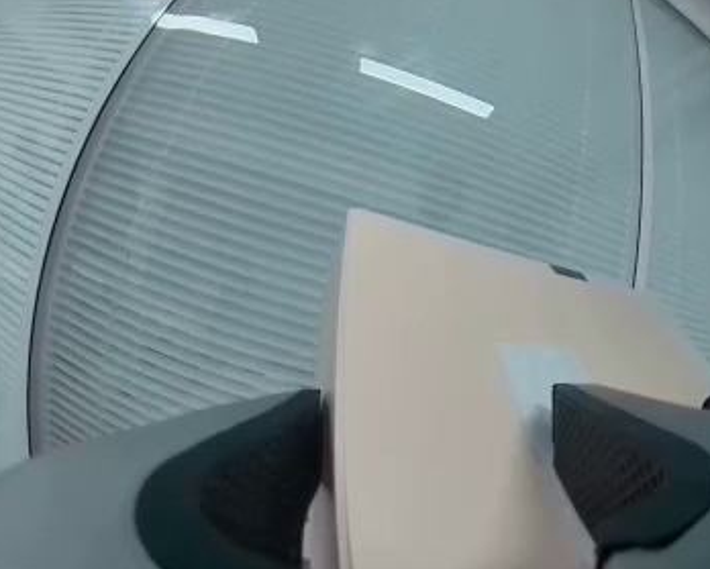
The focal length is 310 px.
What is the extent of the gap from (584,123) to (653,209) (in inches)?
10.07

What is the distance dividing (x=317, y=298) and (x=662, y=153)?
0.832m

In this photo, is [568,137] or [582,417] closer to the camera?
[582,417]

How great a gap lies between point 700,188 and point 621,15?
572mm

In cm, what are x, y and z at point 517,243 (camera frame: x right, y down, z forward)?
(26.8, -6.5, 46.1)

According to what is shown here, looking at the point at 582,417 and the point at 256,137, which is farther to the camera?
the point at 256,137

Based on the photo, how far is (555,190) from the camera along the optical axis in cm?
46.1

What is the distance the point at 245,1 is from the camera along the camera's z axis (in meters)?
0.470

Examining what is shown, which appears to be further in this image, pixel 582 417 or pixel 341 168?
pixel 341 168

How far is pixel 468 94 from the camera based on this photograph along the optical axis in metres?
0.465

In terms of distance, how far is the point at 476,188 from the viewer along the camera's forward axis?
0.464 m

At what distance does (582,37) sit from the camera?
0.460 metres

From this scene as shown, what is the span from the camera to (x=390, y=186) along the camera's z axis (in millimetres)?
466

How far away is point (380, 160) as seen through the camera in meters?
0.467

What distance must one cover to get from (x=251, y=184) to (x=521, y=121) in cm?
48.6

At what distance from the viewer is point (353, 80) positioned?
18.40 inches

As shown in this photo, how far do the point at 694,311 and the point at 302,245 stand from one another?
86.9cm

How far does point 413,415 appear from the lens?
0.314 feet

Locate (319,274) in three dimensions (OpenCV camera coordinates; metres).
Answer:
(-0.053, -0.015, 0.467)

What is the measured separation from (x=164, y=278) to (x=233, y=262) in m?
0.117

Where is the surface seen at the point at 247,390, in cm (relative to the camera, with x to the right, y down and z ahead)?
(-16.2, 15.7, 46.7)
